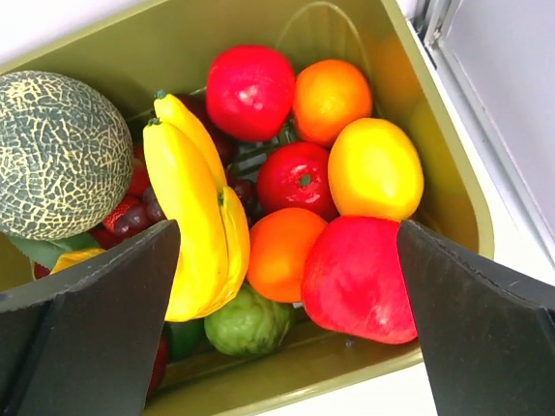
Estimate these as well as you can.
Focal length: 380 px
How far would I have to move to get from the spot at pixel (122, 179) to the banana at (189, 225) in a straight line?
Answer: 109 mm.
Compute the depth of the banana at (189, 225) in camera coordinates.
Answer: 189 mm.
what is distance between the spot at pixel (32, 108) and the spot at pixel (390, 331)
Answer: 261 mm.
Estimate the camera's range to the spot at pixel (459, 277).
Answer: 90 mm.
